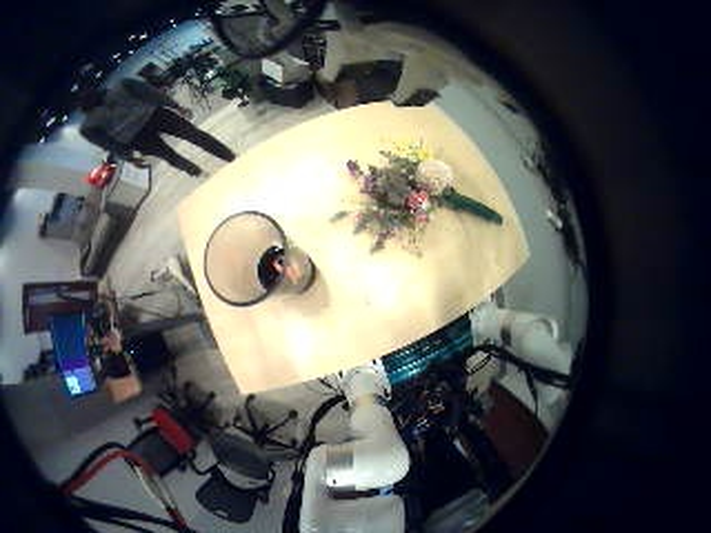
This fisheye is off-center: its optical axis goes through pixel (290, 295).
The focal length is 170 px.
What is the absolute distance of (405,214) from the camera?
0.997 feet

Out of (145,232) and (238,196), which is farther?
(145,232)

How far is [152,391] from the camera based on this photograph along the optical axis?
1.571 meters

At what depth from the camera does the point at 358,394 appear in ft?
1.130

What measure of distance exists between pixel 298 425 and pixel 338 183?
1.690 meters

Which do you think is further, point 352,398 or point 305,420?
point 305,420

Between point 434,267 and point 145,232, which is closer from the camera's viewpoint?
point 434,267

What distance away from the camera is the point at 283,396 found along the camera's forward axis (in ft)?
4.127

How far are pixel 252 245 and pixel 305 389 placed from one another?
1.263 meters

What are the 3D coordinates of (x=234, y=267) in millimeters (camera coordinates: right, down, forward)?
(-89, -44, 257)

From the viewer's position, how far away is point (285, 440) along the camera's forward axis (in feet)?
4.199

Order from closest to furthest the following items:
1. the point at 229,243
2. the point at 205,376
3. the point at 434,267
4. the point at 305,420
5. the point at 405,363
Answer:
the point at 229,243 → the point at 434,267 → the point at 405,363 → the point at 305,420 → the point at 205,376

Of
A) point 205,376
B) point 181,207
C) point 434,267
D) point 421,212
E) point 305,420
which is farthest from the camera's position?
point 205,376

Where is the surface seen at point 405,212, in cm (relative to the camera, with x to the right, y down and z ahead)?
(25.9, -18.7, 30.1)

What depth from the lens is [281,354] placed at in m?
0.457

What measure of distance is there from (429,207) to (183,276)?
4.494 feet

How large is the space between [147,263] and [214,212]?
70.39 inches

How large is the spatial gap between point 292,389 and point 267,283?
1.196m

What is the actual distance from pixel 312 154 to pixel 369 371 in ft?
2.176

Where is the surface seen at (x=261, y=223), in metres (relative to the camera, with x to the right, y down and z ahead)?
(-0.040, -0.102, 0.222)

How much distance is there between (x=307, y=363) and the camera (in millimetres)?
439

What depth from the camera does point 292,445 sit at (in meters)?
1.238

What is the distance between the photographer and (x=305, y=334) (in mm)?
436
